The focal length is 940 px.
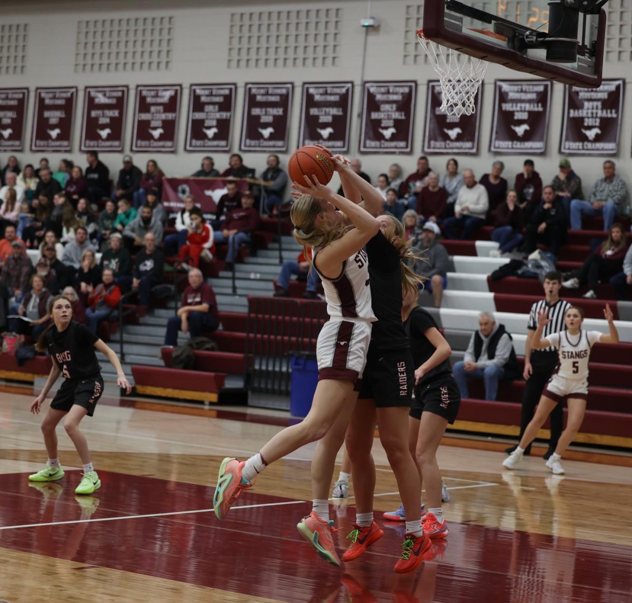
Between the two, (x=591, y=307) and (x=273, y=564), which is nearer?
(x=273, y=564)

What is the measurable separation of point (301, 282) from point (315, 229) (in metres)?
10.7

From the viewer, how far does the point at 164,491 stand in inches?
278

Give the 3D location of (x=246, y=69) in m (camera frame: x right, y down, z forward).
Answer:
(-1.48, -4.94, 20.03)

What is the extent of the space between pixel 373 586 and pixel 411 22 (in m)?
15.3

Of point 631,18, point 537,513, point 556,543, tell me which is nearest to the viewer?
point 556,543

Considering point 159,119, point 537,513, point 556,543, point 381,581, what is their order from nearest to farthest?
point 381,581
point 556,543
point 537,513
point 159,119

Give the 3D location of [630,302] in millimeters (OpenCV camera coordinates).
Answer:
(4509, 11, 13508)

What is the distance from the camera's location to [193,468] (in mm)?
8289

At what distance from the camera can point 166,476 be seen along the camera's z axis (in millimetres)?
7758

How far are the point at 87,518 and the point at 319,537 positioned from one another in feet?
6.13

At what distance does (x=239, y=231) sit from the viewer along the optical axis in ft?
57.4

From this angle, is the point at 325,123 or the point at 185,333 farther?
the point at 325,123

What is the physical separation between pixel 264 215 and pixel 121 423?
26.5 feet

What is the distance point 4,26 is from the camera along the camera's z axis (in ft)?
75.8

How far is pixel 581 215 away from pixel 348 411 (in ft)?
39.0

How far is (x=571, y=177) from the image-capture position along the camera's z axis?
15945 mm

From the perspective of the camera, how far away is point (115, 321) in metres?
16.6

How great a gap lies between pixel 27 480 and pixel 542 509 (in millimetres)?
3982

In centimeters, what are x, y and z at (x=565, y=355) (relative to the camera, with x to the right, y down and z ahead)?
(261, 56, 983)

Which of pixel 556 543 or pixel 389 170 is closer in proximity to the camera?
pixel 556 543

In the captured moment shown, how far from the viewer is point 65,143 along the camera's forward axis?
22188mm

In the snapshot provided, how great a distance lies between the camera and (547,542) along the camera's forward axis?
6.06m
